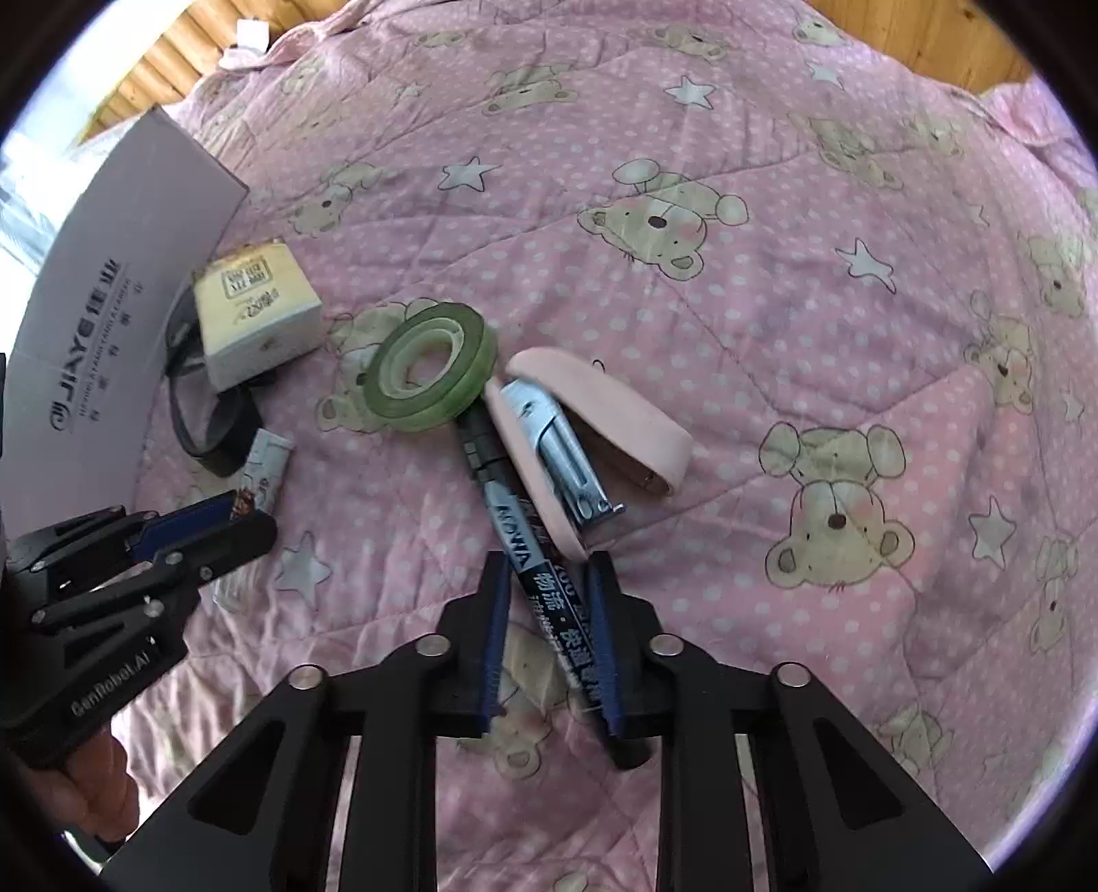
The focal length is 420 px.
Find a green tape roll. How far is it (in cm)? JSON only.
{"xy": [451, 326], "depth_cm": 13.8}
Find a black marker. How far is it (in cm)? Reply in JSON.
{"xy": [535, 558], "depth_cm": 11.8}
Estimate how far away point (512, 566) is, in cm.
11.9
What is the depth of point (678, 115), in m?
0.151
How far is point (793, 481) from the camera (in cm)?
11.8
